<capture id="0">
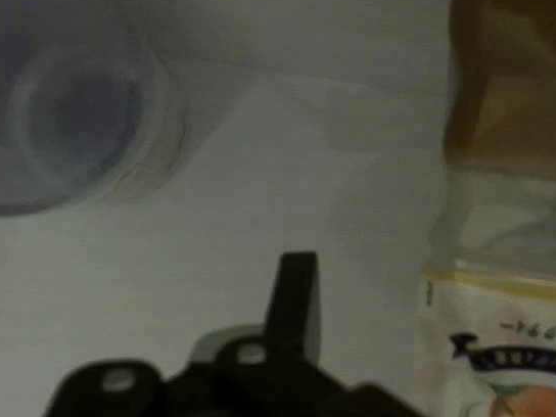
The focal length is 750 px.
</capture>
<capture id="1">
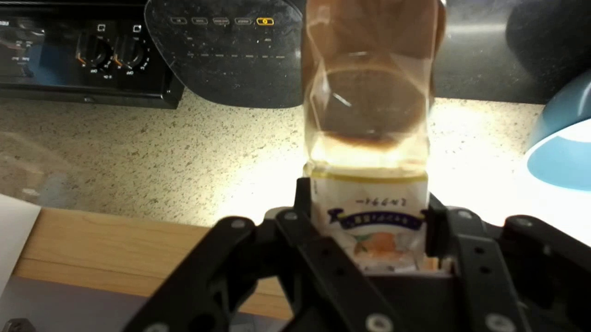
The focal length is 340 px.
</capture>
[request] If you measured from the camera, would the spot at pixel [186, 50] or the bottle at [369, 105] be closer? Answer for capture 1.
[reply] bottle at [369, 105]
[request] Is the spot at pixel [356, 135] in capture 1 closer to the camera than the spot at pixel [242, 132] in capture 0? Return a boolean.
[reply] true
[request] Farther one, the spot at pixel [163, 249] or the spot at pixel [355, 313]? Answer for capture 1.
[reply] spot at pixel [163, 249]
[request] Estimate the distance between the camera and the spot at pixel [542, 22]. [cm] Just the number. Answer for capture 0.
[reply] 15.3
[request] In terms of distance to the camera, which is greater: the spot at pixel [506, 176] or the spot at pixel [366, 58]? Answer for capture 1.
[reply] spot at pixel [506, 176]
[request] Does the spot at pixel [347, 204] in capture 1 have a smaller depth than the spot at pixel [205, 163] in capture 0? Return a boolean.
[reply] true
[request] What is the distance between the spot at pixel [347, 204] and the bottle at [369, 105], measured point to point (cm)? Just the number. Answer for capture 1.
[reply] 4.0
